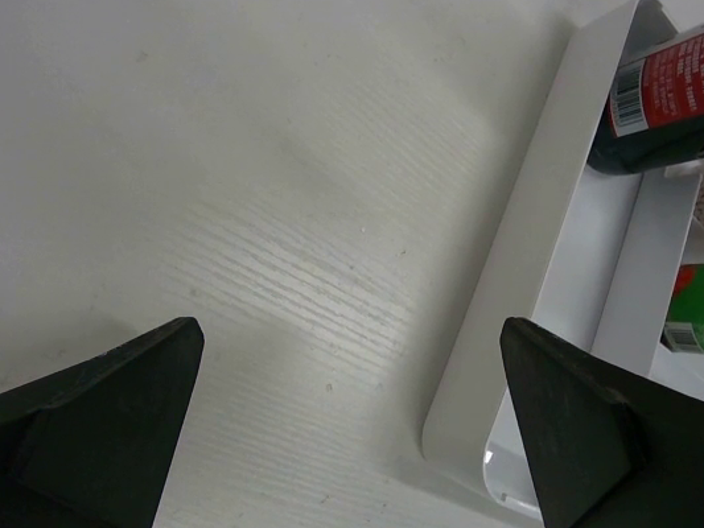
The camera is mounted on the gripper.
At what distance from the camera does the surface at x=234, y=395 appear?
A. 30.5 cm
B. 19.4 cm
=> B
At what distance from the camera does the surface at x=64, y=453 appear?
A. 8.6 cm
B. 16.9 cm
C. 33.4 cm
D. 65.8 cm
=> A
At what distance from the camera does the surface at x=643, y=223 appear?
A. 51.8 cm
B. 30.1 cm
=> B
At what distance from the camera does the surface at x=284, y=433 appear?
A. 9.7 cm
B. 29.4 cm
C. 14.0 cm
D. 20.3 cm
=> D
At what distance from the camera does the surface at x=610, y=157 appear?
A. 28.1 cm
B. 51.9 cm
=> A
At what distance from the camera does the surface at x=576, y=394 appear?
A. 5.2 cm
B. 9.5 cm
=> B
